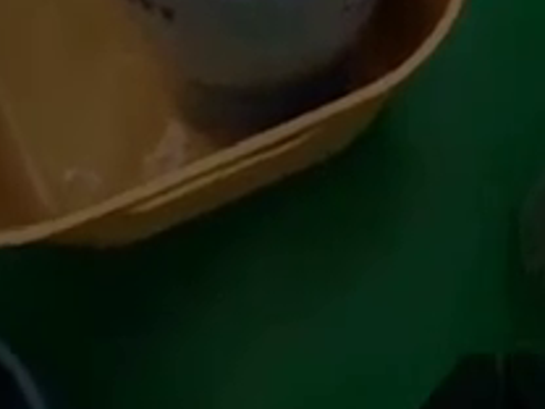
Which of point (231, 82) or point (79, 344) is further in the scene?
point (79, 344)

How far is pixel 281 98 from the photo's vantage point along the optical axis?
0.225 meters

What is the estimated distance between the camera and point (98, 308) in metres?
0.268

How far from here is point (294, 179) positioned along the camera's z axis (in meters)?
0.274

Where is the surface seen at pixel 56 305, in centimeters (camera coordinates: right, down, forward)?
(-6.5, 3.1, 26.9)

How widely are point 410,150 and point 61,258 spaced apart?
0.375 ft

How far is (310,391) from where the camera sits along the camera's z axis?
0.846 ft

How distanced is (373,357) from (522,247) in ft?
0.188

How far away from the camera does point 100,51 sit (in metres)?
0.287

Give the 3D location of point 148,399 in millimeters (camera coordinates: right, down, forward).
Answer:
(-37, 59, 261)

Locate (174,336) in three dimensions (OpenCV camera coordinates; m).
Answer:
(-0.029, 0.041, 0.265)

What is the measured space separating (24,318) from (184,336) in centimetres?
4.9

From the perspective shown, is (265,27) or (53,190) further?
(53,190)

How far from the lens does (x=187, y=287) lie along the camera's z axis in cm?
26.8

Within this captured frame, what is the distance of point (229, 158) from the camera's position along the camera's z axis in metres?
0.197

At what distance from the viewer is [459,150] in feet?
0.896

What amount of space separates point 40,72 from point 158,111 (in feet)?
0.132

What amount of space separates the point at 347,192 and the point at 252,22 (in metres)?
0.101

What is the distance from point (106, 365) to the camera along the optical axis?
0.866 feet

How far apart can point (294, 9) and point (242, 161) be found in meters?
0.042
